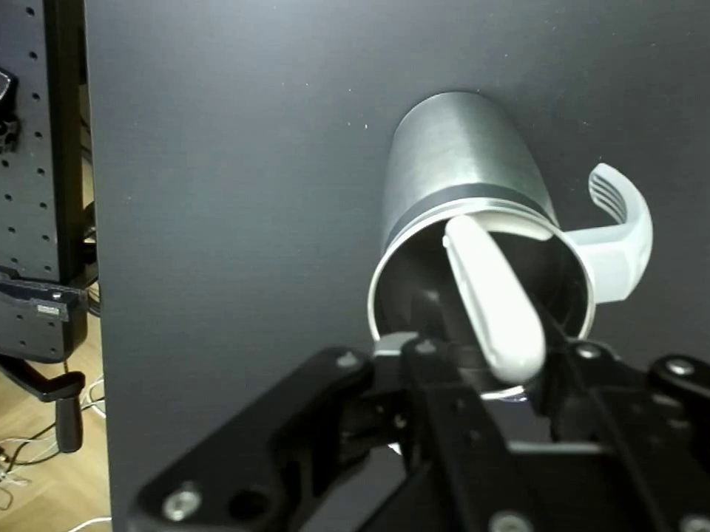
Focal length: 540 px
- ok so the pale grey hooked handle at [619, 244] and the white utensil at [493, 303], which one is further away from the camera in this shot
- The pale grey hooked handle is further away.
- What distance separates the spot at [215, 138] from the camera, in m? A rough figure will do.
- Looks like 0.43m.
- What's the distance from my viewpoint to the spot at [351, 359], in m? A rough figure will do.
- I'd say 0.12m.
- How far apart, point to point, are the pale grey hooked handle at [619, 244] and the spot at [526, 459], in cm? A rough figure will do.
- Close to 14cm.
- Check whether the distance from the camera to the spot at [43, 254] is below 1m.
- yes
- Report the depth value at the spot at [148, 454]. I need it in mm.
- Around 590mm.
